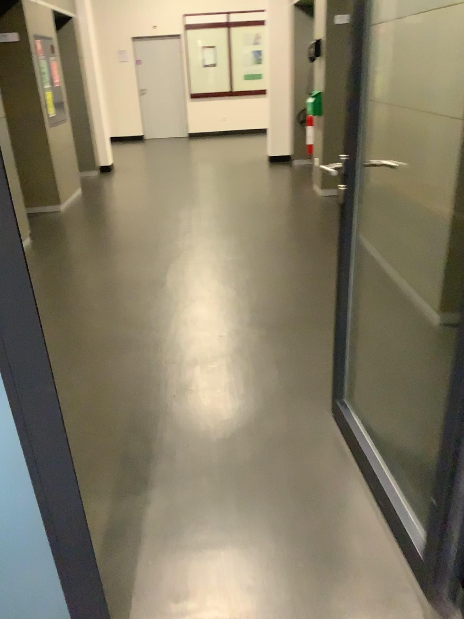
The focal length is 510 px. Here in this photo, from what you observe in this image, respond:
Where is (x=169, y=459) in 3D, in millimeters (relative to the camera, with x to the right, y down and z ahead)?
(-241, 612, 2008)

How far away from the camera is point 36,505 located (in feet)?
3.60

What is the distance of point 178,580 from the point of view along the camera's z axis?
152cm

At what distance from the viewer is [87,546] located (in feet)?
3.71

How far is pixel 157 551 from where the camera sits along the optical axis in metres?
1.62

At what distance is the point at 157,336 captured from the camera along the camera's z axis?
2.96 m

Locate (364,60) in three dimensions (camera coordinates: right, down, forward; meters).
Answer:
(0.41, -0.75, 1.59)

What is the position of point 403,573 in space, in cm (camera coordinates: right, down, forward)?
(51, 79, 150)

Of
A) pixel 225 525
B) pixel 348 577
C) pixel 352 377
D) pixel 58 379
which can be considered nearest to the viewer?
pixel 348 577

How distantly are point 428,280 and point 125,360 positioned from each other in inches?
69.8

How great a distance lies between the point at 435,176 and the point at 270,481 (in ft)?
6.26

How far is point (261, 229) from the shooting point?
188 inches

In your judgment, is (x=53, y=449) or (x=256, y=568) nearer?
(x=53, y=449)

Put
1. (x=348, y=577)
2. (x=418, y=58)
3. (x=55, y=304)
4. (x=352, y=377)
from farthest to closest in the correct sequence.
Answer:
(x=55, y=304) → (x=418, y=58) → (x=352, y=377) → (x=348, y=577)

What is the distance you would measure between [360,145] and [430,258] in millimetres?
1511

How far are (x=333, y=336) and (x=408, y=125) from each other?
1.81 metres

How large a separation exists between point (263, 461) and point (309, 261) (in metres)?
2.26

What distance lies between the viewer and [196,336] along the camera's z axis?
2.94 m

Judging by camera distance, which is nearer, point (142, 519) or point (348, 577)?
point (348, 577)

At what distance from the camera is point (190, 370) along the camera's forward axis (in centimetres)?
262

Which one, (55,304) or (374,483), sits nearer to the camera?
(374,483)

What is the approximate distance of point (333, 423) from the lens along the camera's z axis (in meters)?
2.14

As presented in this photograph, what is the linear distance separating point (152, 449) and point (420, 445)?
1061 mm
